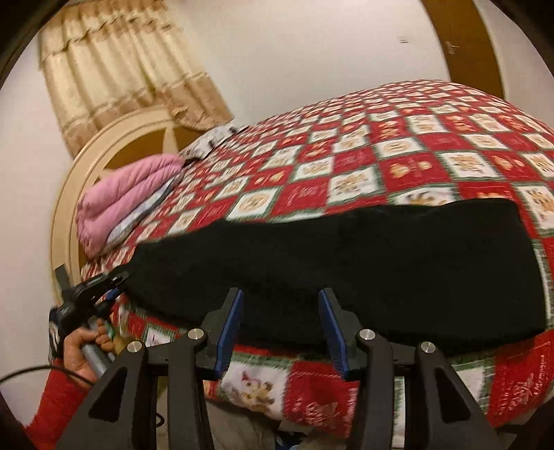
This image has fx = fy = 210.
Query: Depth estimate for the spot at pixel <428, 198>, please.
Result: 197 mm
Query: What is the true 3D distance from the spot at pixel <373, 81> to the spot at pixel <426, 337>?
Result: 2419 mm
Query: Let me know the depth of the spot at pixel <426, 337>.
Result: 117 mm
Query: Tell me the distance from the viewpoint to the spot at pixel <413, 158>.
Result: 266 mm
